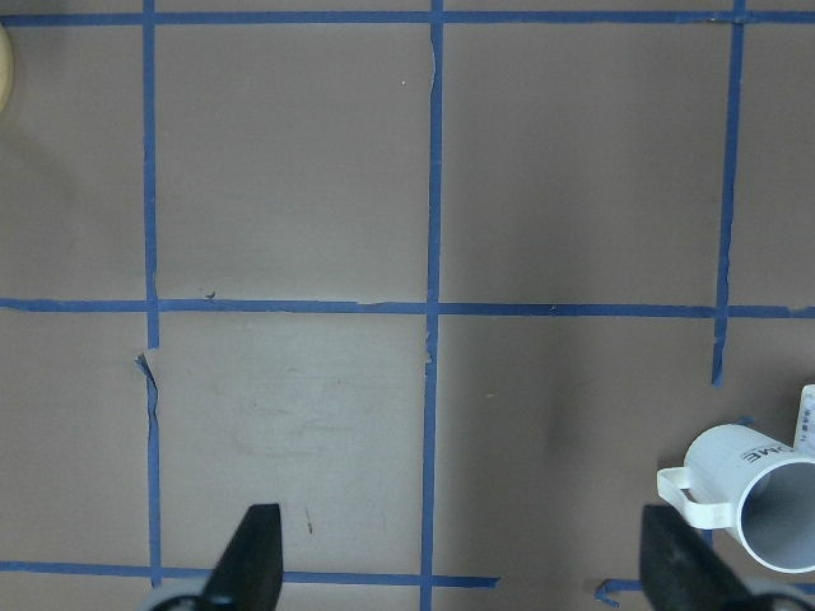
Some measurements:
Q: Tell me whether the cup near column 751, row 484 is left or right of the end effector. Reply in plain English.
A: Right, judging by the image.
Q: In the direction the fingers point, how far is the cup near column 751, row 484 ahead of the jaws, in centimetres? Reply in plain English.
A: Looks like 23.3 cm.
